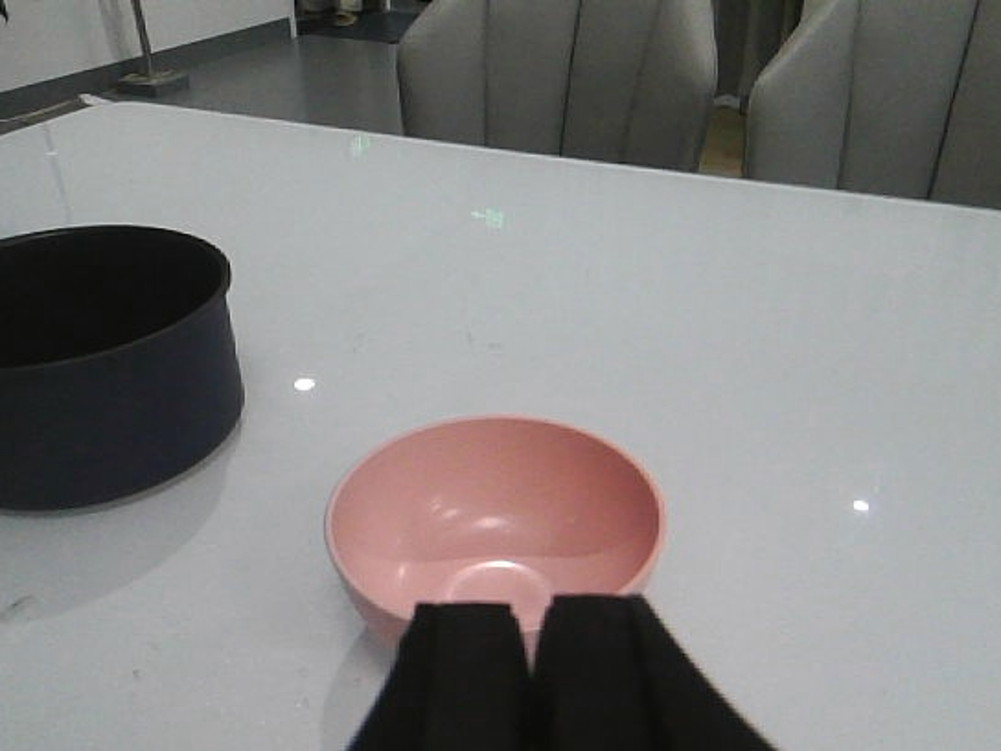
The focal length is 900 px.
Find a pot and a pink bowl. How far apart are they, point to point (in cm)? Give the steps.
Pot: pixel (83, 378), depth ≈ 40.8 cm
Pink bowl: pixel (517, 510), depth ≈ 42.2 cm
Offset across the image ≈ 20.4 cm
Depth offset = 42.2 − 40.8 = 1.4 cm
Total distance = √(offset across the image² + depth offset²) = √(20.4² + 1.4²) = 20.4 cm
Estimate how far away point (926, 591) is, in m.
0.408
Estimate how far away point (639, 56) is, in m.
1.287
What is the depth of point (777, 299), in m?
0.659
